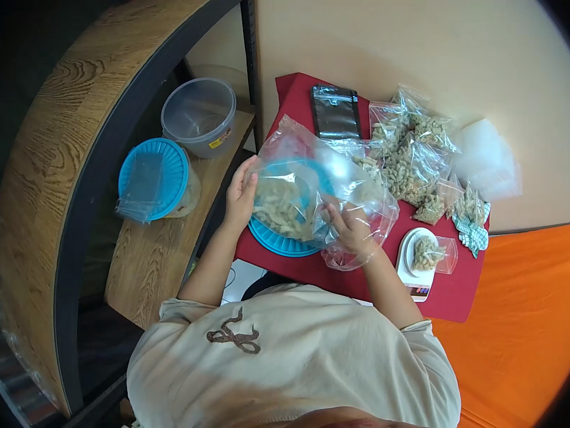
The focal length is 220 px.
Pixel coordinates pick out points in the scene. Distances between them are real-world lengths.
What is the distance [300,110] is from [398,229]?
36.9 centimetres

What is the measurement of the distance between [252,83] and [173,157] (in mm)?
327

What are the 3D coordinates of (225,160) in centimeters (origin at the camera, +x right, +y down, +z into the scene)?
(-19.3, -17.5, 68.5)

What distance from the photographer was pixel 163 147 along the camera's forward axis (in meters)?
0.480

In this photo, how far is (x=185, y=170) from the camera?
1.554 ft

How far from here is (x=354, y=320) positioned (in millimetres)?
249

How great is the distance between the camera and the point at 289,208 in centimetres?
43.9

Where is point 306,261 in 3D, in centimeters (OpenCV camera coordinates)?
(4.6, 9.9, 45.4)

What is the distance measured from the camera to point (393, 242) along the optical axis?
0.470m

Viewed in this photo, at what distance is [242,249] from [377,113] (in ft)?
1.442

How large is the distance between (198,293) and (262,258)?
0.502 ft

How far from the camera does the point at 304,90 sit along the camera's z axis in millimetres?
483

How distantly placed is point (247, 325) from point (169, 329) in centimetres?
9.4

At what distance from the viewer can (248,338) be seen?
8.25 inches

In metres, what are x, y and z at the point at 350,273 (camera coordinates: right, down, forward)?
(0.150, 0.136, 0.471)

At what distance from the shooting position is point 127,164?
458 mm

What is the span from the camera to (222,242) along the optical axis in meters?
0.376

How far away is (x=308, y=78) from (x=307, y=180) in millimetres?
309
